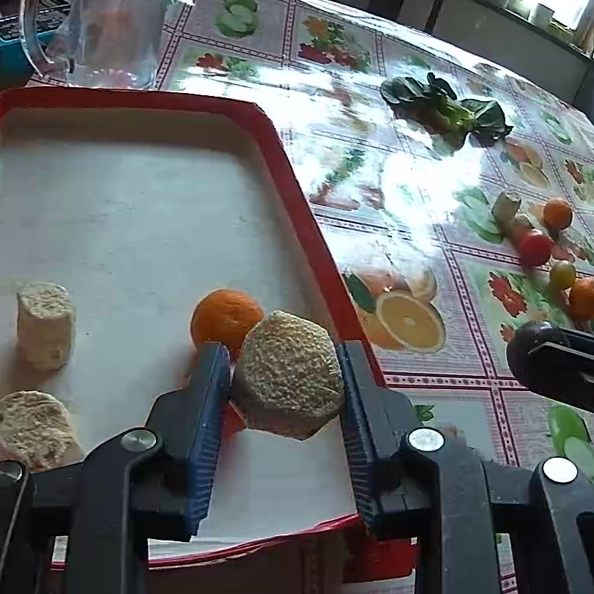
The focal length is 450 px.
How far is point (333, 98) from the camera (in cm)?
46.2
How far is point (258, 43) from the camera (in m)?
0.482
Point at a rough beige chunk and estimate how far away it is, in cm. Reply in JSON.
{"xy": [288, 380], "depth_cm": 10.5}
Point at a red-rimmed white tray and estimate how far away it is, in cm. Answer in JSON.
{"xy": [146, 202], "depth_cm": 27.6}
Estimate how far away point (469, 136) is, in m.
0.505
